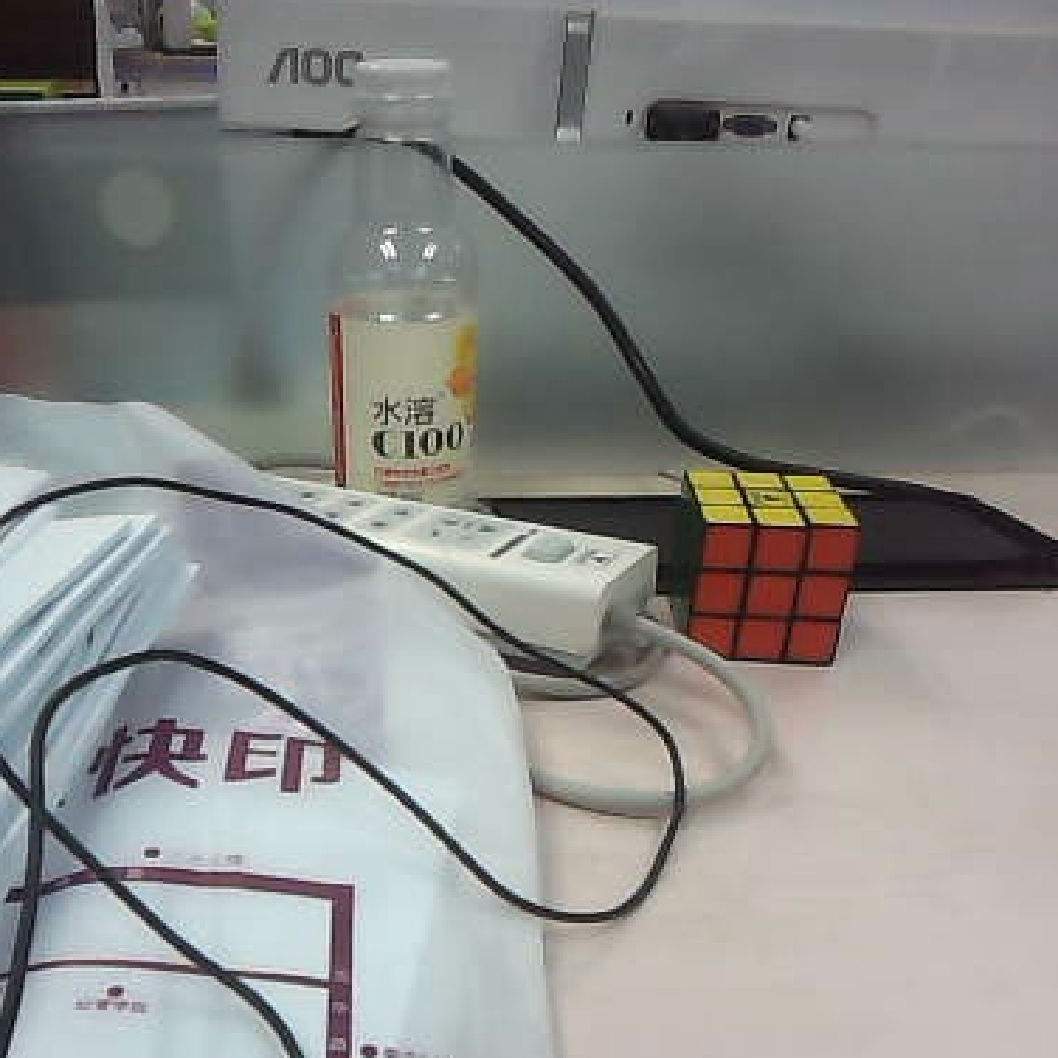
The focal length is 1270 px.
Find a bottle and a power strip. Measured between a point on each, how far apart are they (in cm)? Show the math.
Bottle: at (403, 271), depth ≈ 52.9 cm
Power strip: at (552, 586), depth ≈ 45.9 cm
Difference across the image ≈ 14.5 cm
Depth difference = 52.9 - 45.9 = 7.0 cm
Distance = √(difference across the image² + depth difference²) = √(14.5² + 7.0²) = 16.1 cm
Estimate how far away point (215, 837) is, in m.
0.340
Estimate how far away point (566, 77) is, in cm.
75.3
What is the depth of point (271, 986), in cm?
29.6
